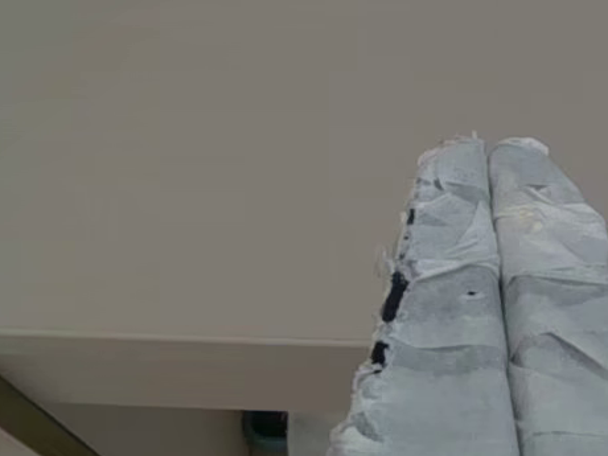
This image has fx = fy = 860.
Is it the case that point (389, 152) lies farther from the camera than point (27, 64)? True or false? false
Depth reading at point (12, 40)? 310 millimetres
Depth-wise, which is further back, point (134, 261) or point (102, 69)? point (102, 69)
